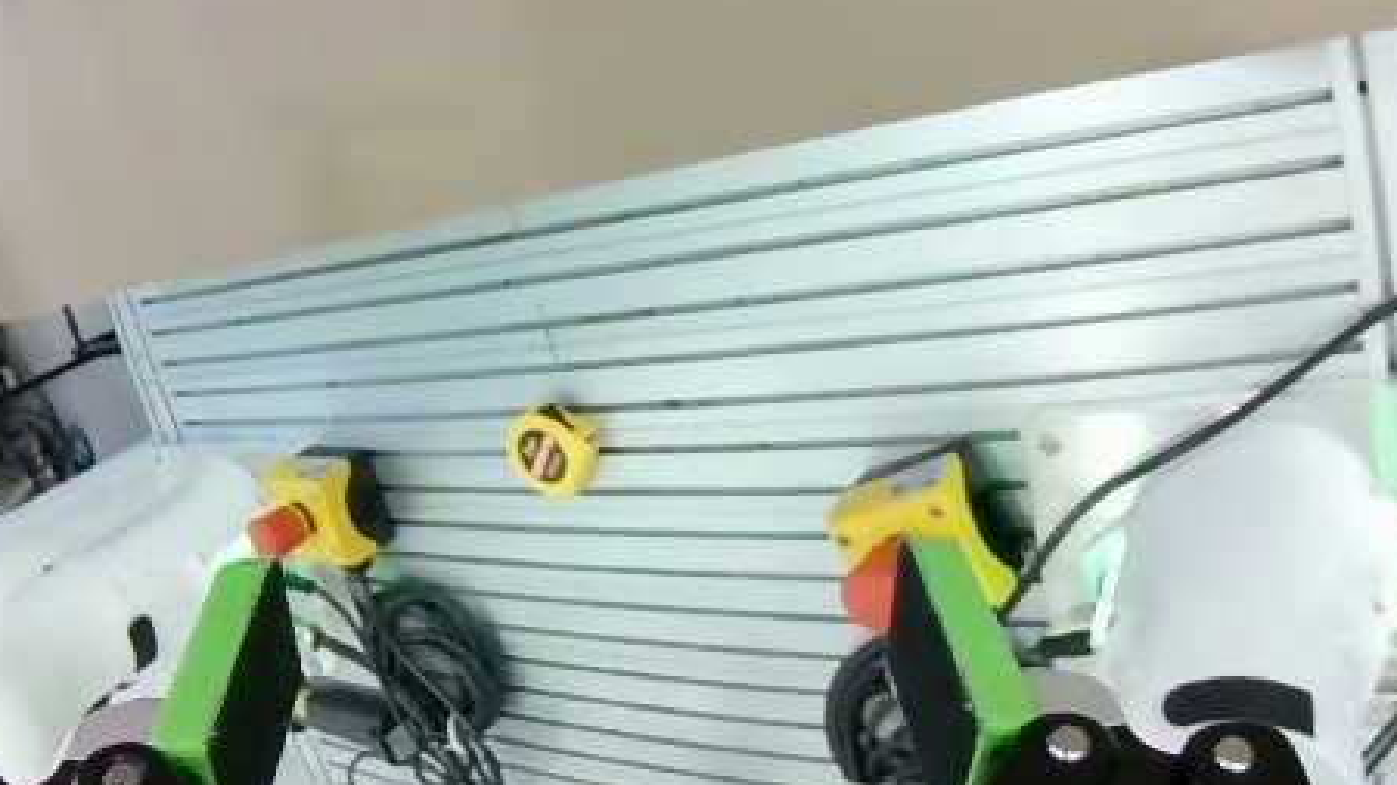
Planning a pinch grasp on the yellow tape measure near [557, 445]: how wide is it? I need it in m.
0.062 meters
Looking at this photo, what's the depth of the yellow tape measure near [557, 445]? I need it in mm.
718 millimeters
